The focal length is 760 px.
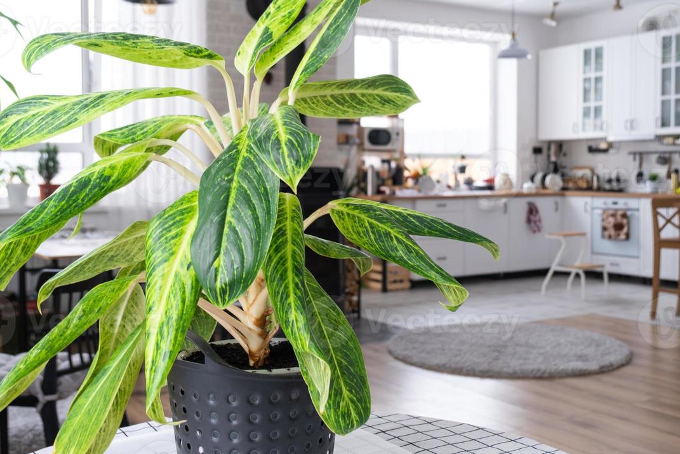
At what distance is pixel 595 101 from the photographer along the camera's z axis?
7605 millimetres

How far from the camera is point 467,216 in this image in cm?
704

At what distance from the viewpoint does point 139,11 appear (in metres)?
5.05

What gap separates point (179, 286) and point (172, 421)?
0.72 feet

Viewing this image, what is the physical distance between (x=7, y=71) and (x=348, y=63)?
2.74 meters

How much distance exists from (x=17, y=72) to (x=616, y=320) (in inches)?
172

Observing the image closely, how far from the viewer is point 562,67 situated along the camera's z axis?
26.1 feet

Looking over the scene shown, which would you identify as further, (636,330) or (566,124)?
(566,124)

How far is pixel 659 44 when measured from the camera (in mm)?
6996

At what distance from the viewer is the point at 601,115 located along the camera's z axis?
7551 mm

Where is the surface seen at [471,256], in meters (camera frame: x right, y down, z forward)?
(1.22, 0.27, 7.05)

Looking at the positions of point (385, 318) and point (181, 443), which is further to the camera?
point (385, 318)

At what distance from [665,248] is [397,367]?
110 inches

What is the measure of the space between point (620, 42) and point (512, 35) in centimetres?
135

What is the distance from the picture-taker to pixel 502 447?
1.08m

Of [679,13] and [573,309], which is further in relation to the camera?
[679,13]

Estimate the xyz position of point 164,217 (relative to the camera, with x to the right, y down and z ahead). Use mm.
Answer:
(-155, -9, 678)

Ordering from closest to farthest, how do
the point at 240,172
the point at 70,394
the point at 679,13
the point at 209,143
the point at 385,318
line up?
the point at 240,172 < the point at 209,143 < the point at 70,394 < the point at 385,318 < the point at 679,13

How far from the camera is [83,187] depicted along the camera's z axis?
72 cm

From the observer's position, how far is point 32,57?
2.55ft

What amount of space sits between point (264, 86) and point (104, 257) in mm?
4796

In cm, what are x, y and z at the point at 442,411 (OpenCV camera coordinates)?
(44, 79, 330)

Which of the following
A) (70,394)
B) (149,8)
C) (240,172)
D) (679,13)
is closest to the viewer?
(240,172)
